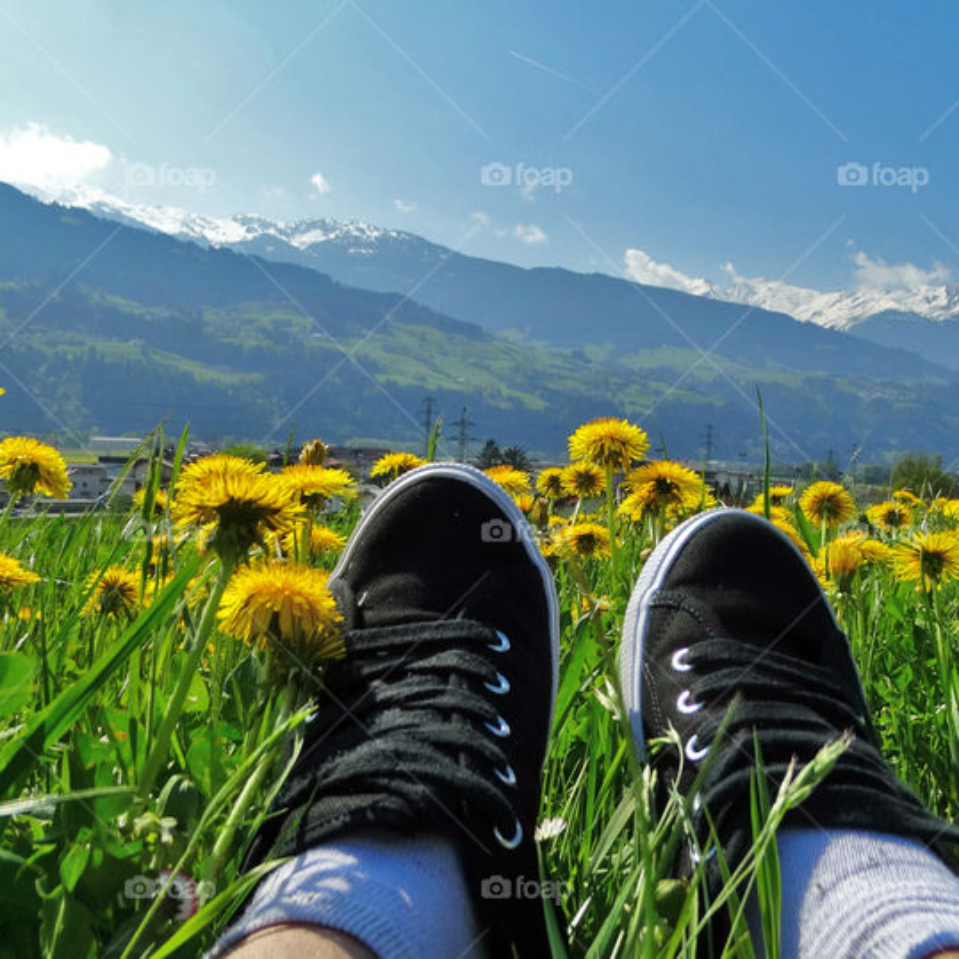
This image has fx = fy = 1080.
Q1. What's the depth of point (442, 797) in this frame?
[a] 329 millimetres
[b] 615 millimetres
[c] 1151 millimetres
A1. a

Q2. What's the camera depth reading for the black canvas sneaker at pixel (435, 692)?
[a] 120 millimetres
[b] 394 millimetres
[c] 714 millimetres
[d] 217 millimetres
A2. b

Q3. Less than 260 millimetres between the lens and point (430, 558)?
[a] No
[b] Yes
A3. a

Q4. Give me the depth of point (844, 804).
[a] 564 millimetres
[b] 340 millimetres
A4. b

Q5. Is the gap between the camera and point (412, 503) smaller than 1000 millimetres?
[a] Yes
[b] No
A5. a

